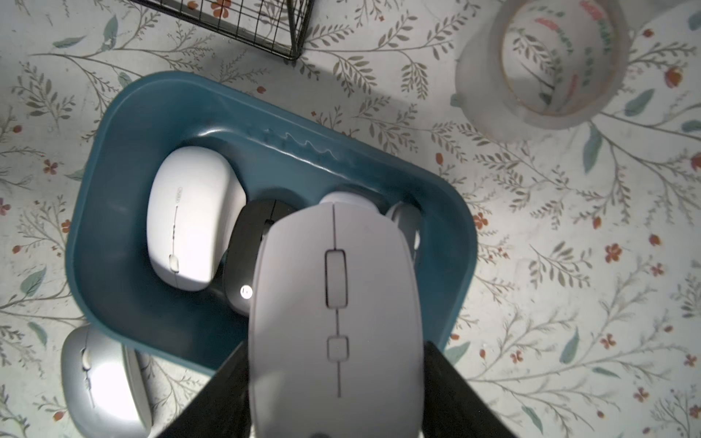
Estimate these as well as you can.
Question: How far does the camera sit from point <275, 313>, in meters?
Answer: about 0.079 meters

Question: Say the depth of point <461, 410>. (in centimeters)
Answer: about 6.5 centimeters

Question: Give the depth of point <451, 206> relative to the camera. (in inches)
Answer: about 6.2 inches

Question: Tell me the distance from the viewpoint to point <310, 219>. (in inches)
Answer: about 3.3 inches

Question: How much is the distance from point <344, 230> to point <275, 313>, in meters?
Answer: about 0.033 meters

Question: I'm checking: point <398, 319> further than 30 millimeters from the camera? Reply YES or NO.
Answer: YES

